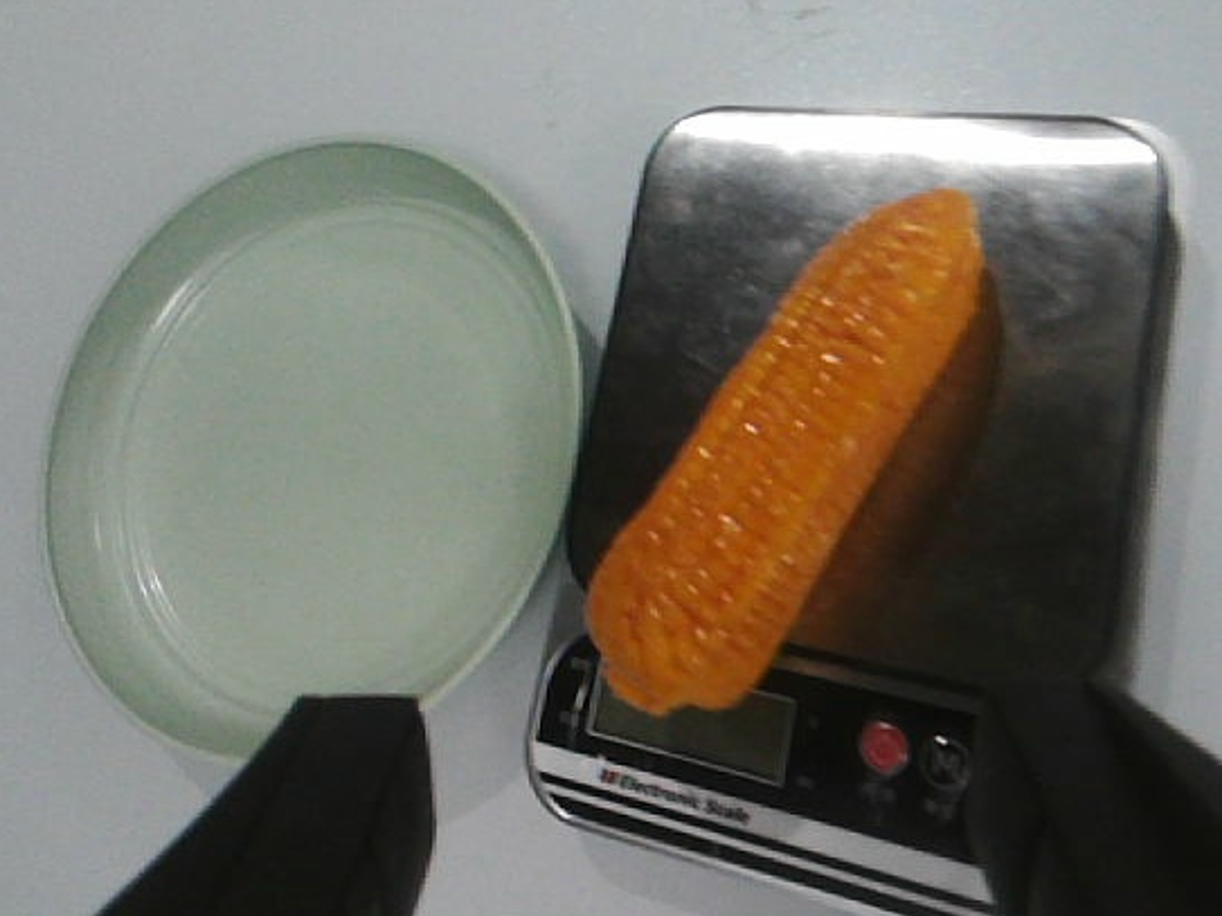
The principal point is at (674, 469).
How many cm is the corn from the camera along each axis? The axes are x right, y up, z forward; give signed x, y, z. (0.6, -2.4, 23.6)
